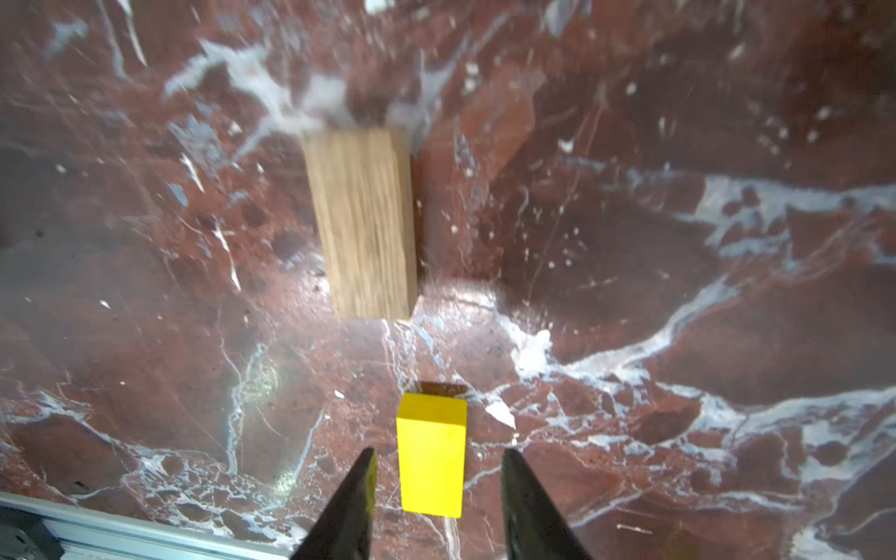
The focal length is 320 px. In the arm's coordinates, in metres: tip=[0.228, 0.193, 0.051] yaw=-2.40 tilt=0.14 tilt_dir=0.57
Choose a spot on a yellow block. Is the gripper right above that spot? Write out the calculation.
Yellow block: at (430, 416)
Spot straight below the gripper: (455, 358)
Error right in the image ≈ -0.008 m
Error up in the image ≈ -0.021 m
Image right, in the arm's axes = (cos(yaw), sin(yaw)) = (cos(-2.40), sin(-2.40)) = (-0.737, -0.675)
Image up, in the arm's axes = (-sin(yaw), cos(yaw)) = (0.675, -0.737)
Move = error right * image right + error up * image up = -0.008 * (-0.737, -0.675) + (-0.021) * (0.675, -0.737) = (-0.008, 0.021) m
New position = tip + move = (0.228, 0.193) + (-0.008, 0.021) = (0.220, 0.214) m
Distance to move = sqrt((-0.008)^2 + 0.021^2) = 0.022 m
Lined up (within 0.02 m)? 0.022 >= 0.02, so no
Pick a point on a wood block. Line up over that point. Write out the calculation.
Wood block: at (359, 162)
Spot straight below the gripper: (455, 358)
Error right in the image ≈ -0.029 m
Error up in the image ≈ 0.077 m
Image right, in the arm's axes = (cos(yaw), sin(yaw)) = (cos(-2.40), sin(-2.40)) = (-0.737, -0.675)
Image up, in the arm's axes = (-sin(yaw), cos(yaw)) = (0.675, -0.737)
Move = error right * image right + error up * image up = -0.029 * (-0.737, -0.675) + 0.077 * (0.675, -0.737) = (0.073, -0.037) m
New position = tip + move = (0.228, 0.193) + (0.073, -0.037) = (0.301, 0.156) m
Distance to move = sqrt(0.073^2 + (-0.037)^2) = 0.082 m
Lined up before the move (within 0.02 m)? 0.082 >= 0.02, so no
